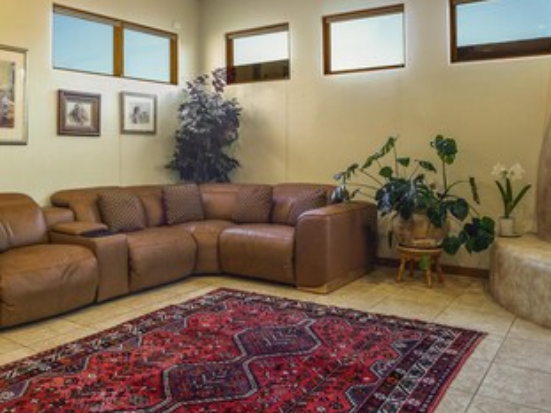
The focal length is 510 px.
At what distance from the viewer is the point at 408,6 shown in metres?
4.99

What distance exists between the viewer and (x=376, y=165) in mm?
5292

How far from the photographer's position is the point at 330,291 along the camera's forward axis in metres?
4.39

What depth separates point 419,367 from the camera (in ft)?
9.54

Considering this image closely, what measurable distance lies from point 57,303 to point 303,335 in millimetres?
1689

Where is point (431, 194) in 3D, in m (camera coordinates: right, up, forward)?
(1.30, 0.13, 4.51)

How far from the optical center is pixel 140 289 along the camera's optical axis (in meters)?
4.28

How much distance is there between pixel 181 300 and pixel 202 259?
754mm

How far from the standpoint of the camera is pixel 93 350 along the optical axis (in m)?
3.01

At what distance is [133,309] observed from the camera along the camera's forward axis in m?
3.84

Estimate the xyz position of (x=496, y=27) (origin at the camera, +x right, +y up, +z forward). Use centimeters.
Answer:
(198, 164, 470)

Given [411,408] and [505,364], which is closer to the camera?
[411,408]

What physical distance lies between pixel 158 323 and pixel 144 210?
1731 mm

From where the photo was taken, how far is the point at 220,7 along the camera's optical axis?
6.08m

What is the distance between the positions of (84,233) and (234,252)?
1371 millimetres

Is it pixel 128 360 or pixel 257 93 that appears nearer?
pixel 128 360

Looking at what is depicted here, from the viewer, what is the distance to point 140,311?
3801mm

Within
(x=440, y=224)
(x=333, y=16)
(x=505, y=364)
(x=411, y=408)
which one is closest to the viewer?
(x=411, y=408)

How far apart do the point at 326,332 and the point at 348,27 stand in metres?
3.39

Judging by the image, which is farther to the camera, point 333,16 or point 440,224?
point 333,16

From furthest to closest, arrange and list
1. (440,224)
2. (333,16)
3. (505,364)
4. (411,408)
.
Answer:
(333,16)
(440,224)
(505,364)
(411,408)

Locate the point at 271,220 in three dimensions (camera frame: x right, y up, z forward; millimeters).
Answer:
(-58, -125, 5310)

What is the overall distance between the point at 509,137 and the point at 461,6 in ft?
4.27
